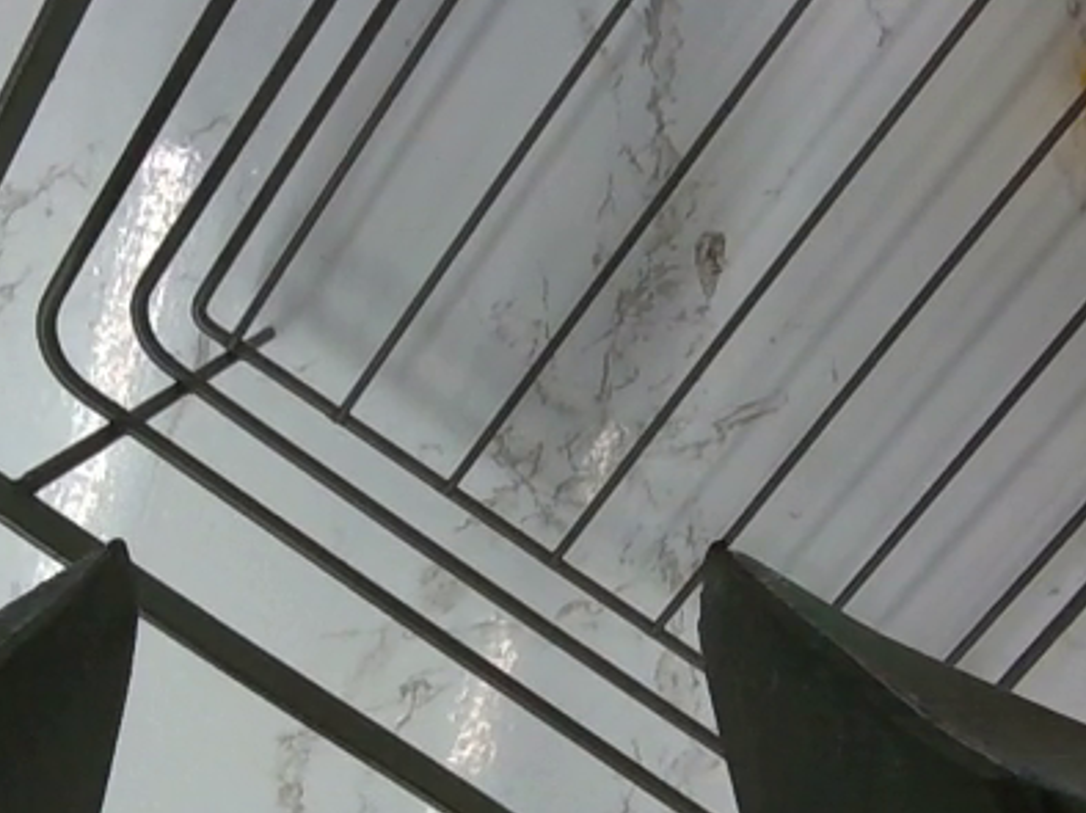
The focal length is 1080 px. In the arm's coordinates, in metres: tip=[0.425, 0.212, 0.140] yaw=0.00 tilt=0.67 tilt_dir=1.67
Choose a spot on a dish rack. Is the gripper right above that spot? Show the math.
Dish rack: pixel (384, 345)
Spot straight below the gripper: (459, 415)
Error right in the image ≈ -0.018 m
Error up in the image ≈ 0.018 m
Image right, in the arm's axes = (cos(yaw), sin(yaw)) = (cos(0.00), sin(0.00)) = (1.000, 0.000)
Image up, in the arm's axes = (-sin(yaw), cos(yaw)) = (0.000, 1.000)
Move = error right * image right + error up * image up = -0.018 * (1.000, 0.000) + 0.018 * (0.000, 1.000) = (-0.018, 0.018) m
Goal = tip + move = (0.425, 0.212) + (-0.018, 0.018) = (0.407, 0.230) m
Distance to move = sqrt((-0.018)^2 + 0.018^2) = 0.025 m
Lined up (within 0.02 m)? 0.025 >= 0.02, so no
